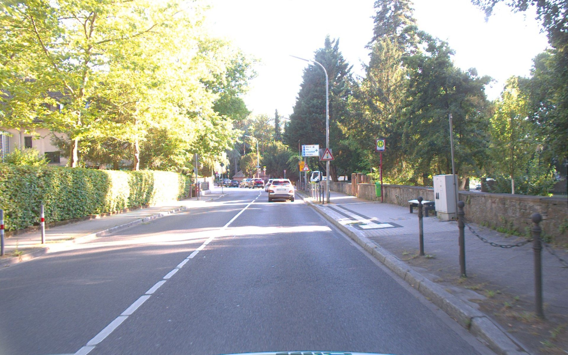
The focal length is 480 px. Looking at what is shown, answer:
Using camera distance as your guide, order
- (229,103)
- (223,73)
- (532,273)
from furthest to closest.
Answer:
(229,103) > (223,73) > (532,273)

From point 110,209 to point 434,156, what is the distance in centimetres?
1509

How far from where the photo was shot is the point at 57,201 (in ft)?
52.0

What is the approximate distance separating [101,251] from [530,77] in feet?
38.9

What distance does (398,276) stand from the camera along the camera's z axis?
787 centimetres

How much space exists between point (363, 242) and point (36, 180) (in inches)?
402

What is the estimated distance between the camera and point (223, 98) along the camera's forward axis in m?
52.9

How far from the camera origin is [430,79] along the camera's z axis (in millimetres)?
23147

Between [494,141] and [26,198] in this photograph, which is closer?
[26,198]

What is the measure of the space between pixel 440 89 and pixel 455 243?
51.0 feet

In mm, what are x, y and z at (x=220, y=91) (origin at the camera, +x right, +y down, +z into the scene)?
(-7379, -8613, 51715)

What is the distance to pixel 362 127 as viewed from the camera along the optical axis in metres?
31.2

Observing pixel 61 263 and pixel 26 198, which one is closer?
pixel 61 263

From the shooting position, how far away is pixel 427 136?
22894 millimetres

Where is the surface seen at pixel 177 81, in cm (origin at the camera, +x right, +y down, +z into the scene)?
(-560, -447, 2408)

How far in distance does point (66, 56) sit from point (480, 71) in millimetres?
17321

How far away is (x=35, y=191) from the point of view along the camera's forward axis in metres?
14.5

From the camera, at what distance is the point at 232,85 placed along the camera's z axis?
162 ft

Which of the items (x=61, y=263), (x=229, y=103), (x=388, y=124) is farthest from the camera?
(x=229, y=103)

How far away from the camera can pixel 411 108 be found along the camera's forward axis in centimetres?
2333

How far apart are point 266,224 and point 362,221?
340 cm

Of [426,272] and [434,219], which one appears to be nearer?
[426,272]

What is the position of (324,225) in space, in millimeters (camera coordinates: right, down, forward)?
(1249, 1691, 16541)
